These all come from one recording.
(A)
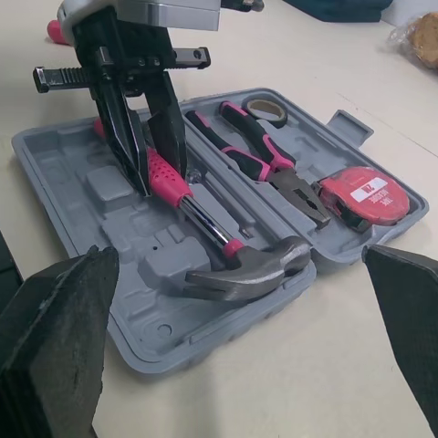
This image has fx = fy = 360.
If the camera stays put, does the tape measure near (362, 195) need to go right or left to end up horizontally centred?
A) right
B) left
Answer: B
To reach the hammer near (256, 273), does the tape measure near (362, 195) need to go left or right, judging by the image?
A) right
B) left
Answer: B
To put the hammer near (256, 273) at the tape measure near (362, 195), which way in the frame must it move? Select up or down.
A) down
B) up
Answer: B
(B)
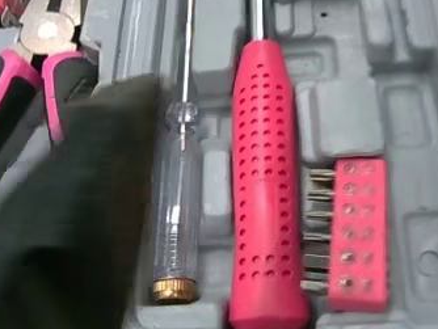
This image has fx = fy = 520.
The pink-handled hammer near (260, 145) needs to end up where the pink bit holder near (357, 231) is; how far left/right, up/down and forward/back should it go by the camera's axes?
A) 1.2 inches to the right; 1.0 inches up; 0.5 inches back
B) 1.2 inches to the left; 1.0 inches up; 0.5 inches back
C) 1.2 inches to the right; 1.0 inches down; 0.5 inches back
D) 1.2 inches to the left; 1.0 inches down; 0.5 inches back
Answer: C
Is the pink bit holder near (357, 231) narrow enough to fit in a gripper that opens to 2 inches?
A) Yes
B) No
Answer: A
